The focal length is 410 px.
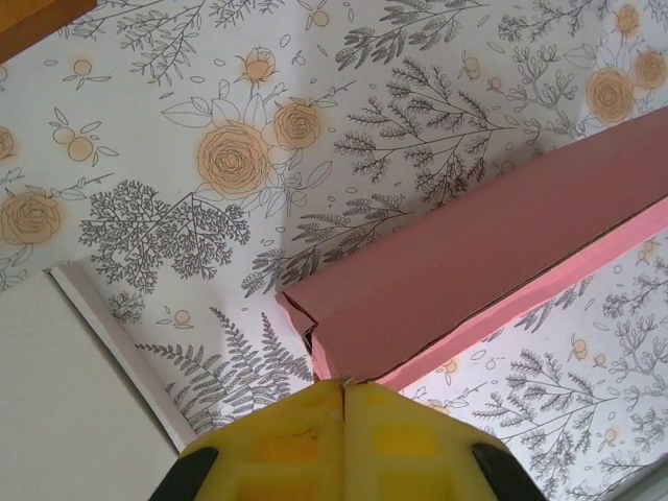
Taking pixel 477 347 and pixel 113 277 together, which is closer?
pixel 113 277

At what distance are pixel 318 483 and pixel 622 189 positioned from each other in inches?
5.60

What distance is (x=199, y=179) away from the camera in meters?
0.223

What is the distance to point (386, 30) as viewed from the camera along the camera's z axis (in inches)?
9.68

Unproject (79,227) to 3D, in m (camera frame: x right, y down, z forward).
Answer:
(-0.134, -0.013, 0.210)

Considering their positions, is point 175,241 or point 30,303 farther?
point 175,241

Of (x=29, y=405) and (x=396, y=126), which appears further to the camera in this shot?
(x=396, y=126)

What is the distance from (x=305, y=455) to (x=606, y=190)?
0.136 metres

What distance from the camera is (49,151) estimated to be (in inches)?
8.15

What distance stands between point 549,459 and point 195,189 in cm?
28.8

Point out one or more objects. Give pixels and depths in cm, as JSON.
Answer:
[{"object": "box", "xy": [470, 283], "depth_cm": 12.3}]

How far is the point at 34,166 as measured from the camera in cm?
20.6

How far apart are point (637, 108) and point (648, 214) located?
0.214 m

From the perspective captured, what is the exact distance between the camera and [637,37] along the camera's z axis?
287 mm

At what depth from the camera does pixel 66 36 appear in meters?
0.208

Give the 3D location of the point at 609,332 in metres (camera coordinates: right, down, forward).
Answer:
(0.191, 0.057, 0.283)

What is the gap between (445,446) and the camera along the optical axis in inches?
2.49

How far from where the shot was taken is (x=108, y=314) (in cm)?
20.4
